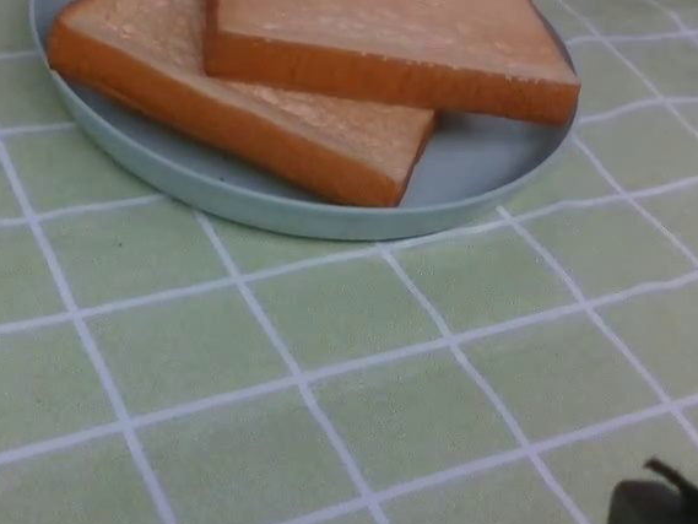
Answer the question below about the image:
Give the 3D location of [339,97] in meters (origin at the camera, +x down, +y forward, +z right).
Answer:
(-0.049, 0.333, -0.003)

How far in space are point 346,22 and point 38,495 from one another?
17.2 cm

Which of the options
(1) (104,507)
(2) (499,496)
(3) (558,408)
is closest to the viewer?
(1) (104,507)

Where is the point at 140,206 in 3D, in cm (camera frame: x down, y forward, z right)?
(-1.6, 31.9, -6.1)

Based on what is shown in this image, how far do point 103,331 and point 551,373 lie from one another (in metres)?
0.121

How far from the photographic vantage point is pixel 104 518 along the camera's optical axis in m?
0.241

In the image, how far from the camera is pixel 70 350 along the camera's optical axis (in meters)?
0.274

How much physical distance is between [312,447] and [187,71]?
0.119 meters

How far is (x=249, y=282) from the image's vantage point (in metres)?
0.306

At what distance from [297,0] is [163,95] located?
0.174ft

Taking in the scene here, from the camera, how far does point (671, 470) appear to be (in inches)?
11.26

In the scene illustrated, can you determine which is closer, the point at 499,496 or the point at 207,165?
the point at 499,496

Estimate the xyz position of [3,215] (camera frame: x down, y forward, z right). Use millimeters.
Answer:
(-13, 303, -97)

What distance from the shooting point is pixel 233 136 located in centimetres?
32.3

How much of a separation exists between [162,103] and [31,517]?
5.25 inches

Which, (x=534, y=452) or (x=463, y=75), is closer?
(x=534, y=452)

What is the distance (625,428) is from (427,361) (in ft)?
0.176

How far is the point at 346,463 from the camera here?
0.879 feet

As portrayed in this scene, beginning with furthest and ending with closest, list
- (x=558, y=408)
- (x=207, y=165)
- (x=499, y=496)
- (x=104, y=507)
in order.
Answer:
(x=207, y=165) > (x=558, y=408) > (x=499, y=496) > (x=104, y=507)

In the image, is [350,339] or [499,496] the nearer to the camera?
[499,496]

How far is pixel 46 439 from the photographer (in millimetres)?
252

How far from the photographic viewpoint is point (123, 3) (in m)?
0.340

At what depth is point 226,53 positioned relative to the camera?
31.7 cm
